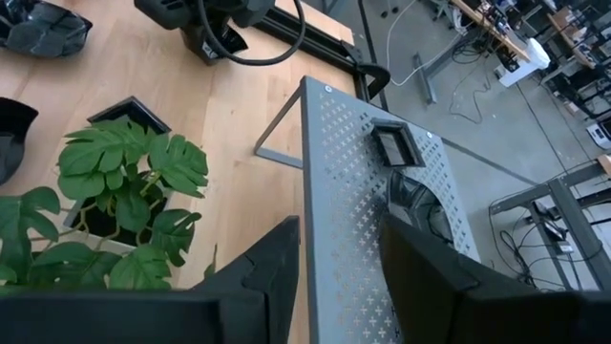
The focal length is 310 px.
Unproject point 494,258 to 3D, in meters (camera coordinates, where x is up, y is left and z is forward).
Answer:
(-0.586, -1.303, 2.152)

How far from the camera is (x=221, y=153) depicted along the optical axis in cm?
42.2

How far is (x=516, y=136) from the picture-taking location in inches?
140.11

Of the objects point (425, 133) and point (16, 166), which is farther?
point (425, 133)

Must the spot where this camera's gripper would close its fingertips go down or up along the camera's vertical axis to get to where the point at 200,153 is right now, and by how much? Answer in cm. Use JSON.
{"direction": "up", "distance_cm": 3.6}

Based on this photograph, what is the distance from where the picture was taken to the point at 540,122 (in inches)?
170.86

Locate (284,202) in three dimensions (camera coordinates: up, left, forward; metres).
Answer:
(-0.039, 0.033, 0.441)

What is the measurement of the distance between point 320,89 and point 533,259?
2.709 m

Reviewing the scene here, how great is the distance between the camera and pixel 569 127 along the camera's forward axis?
502.6cm

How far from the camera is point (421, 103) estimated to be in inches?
105.03

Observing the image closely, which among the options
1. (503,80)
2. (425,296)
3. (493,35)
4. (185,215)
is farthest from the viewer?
(503,80)

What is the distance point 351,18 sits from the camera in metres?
2.710

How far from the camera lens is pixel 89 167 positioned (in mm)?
207

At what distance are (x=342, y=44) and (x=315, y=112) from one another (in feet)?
1.436

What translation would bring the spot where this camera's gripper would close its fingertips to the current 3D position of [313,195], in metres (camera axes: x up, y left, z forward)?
(0.000, 0.005, 0.160)

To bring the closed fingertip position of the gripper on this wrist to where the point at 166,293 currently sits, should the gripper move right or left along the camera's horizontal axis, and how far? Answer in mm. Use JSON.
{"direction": "left", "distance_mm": 27}

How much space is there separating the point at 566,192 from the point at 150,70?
262.9 centimetres

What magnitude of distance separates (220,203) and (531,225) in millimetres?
3067

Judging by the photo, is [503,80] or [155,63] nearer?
[155,63]

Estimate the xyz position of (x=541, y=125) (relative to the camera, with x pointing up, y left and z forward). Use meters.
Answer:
(0.680, -3.269, 4.291)

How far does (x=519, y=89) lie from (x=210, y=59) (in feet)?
17.493

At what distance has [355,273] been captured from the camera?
25.3 centimetres

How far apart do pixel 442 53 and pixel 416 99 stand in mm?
511

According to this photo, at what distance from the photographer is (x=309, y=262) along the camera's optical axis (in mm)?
242

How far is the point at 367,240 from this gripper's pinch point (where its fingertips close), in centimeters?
17.9

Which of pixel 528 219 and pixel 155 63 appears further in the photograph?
pixel 528 219

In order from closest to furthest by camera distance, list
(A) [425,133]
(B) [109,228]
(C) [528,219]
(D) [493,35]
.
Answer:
(B) [109,228], (A) [425,133], (D) [493,35], (C) [528,219]
